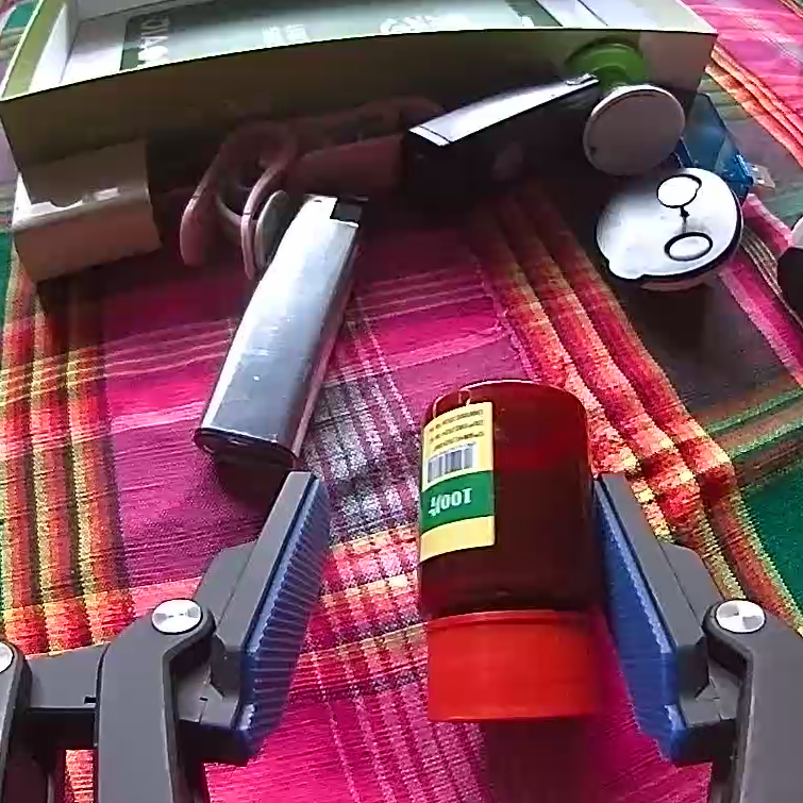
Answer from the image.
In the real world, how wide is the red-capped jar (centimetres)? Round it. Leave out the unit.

3

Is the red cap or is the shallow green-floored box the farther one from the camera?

shallow green-floored box

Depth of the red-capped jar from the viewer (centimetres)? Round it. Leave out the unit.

9

